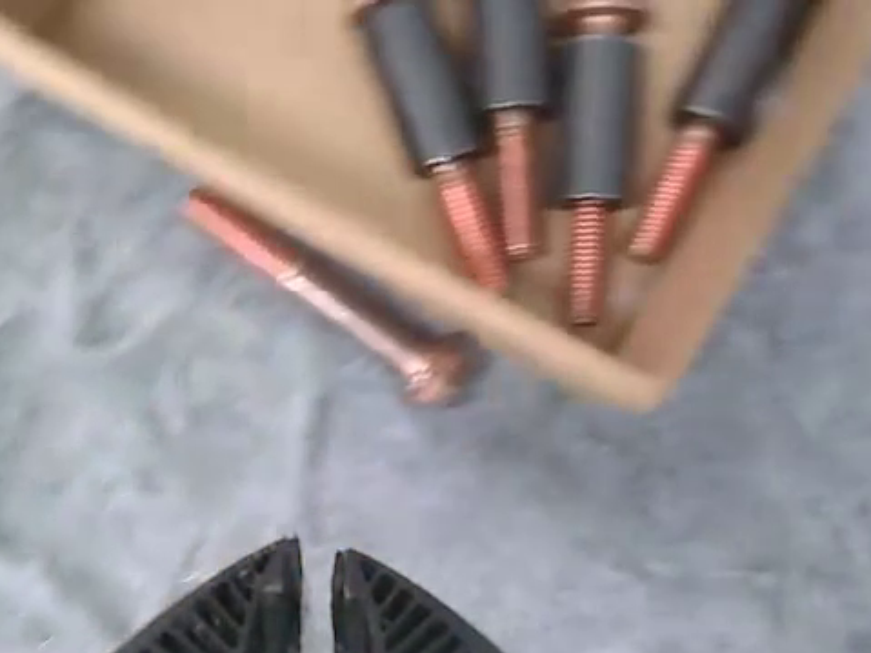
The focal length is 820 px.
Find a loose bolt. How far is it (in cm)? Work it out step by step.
Location: (319, 297)
Edges: (231, 250), (467, 385)
Span in pixels = √((467 - 231)² + (385 - 250)²) = 272 px
Actual span ≈ 6.5 cm
Distance = focal length × actual span / span in pixels = 820 × 6.5 / 272 = 19.6 cm
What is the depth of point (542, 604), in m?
0.21
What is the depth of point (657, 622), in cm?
21.0
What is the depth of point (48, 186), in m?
0.20
